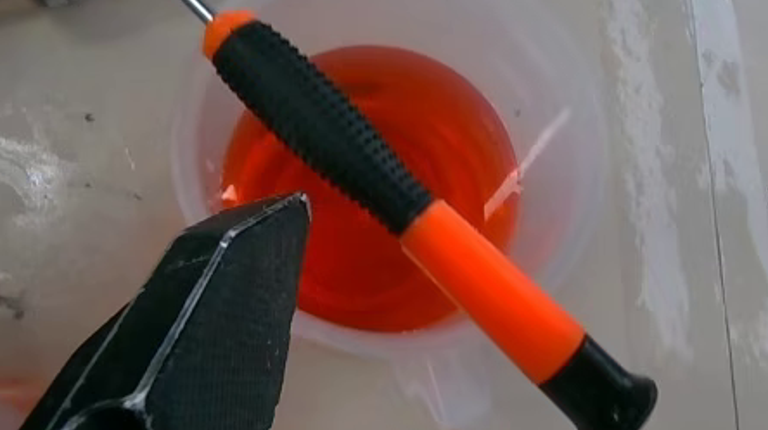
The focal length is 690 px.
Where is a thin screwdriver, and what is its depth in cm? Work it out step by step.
Position in the image: (450, 254)
Edges: (286, 145), (341, 90)
Span in the image = sqrt((341 - 286)**2 + (145 - 90)**2) = 78 px
Actual span ~ 1.3 cm
Depth = focal length * actual span / span in the image = 690 * 1.3 / 78 = 11.5 cm
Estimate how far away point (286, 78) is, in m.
0.113
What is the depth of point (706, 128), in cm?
22.9
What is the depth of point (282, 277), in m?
0.091
